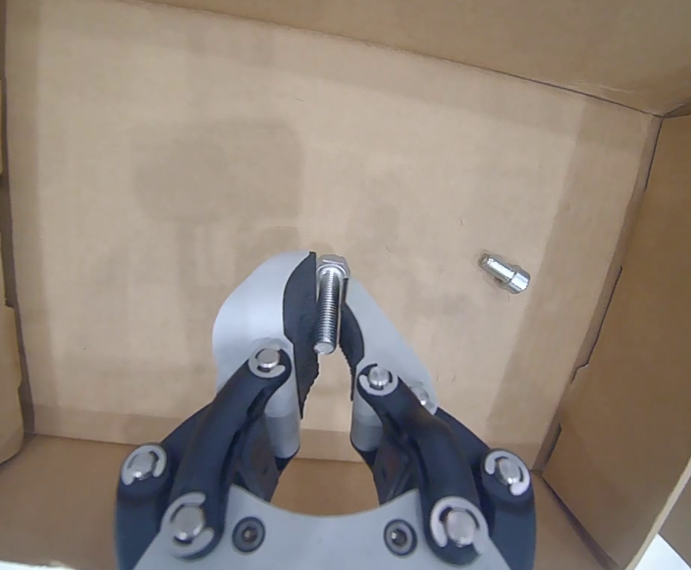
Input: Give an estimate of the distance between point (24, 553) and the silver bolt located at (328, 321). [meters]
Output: 0.151 m
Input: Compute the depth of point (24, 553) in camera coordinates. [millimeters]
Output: 121 mm
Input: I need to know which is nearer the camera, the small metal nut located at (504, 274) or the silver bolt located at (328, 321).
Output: the silver bolt
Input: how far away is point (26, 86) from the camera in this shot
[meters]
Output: 0.128 m
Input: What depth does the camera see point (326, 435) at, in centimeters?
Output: 19.0 cm
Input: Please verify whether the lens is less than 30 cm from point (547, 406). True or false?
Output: true
